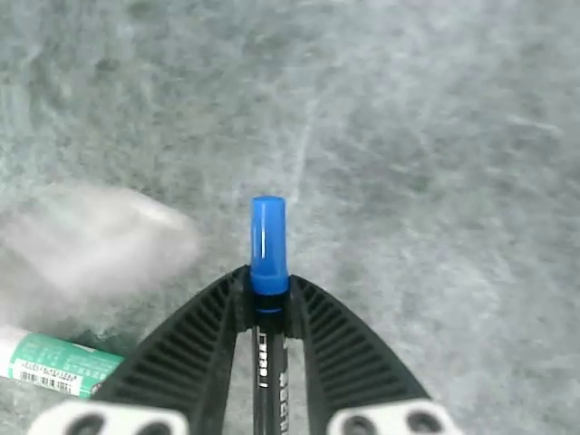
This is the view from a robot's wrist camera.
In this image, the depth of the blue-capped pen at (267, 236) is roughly 121 mm.
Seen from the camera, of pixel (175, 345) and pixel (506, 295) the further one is pixel (506, 295).
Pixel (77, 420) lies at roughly 71 mm from the camera.
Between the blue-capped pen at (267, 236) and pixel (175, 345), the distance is 40 mm.
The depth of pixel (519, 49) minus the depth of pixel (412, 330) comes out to -25 mm.
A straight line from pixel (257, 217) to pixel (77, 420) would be 67 mm long.
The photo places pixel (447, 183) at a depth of 158 mm.
